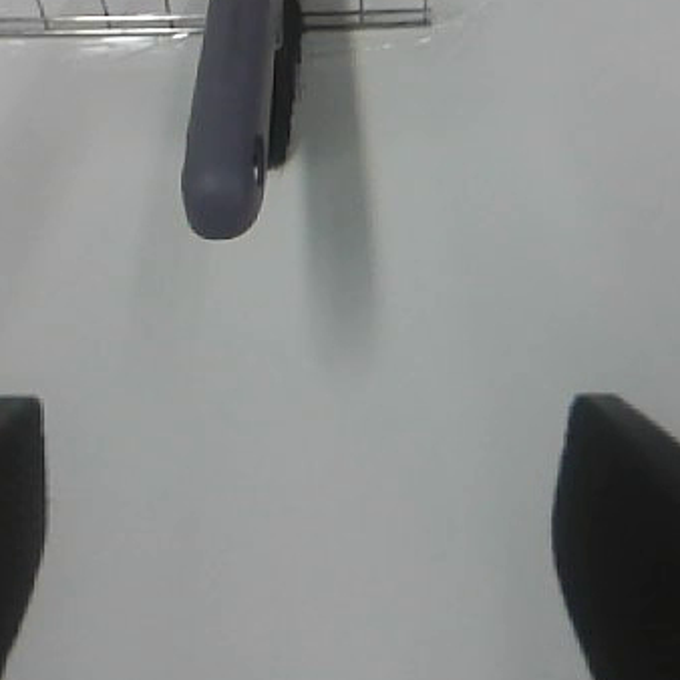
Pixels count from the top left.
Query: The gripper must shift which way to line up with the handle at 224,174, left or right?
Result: I'd say left.
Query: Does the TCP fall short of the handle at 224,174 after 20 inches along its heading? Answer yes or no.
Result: no
